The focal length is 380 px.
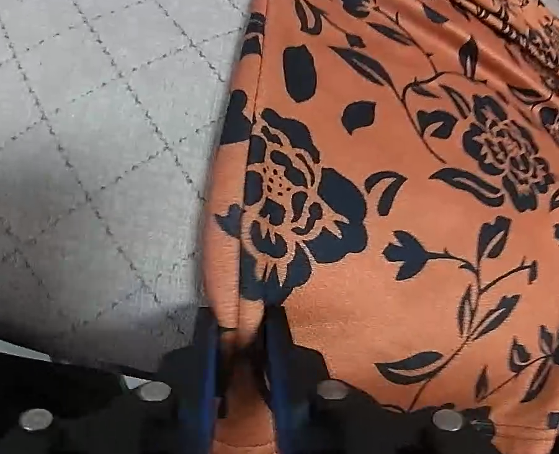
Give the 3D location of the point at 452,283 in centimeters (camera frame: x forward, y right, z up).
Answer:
(15.1, 7.5, -2.4)

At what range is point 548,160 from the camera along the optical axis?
194 millimetres

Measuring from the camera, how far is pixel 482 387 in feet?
0.486

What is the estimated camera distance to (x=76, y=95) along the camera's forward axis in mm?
128

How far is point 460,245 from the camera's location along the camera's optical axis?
0.511ft

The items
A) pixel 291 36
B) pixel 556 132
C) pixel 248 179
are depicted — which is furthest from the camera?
pixel 556 132

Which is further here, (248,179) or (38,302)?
(248,179)

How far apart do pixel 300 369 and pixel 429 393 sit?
8.4cm

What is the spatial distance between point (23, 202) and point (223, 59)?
0.103m

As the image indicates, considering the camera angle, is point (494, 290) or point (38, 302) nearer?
point (38, 302)

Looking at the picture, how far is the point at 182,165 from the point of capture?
0.134 metres

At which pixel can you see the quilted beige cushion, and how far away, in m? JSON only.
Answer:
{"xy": [2, 92], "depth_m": 0.117}

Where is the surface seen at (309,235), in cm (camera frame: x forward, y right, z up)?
(13.7, 1.1, -0.3)

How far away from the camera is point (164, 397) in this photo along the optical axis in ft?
0.246

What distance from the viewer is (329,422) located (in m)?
0.073

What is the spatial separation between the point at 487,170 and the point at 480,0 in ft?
0.592

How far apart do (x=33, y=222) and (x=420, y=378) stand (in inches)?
6.21

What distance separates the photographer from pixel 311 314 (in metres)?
0.132
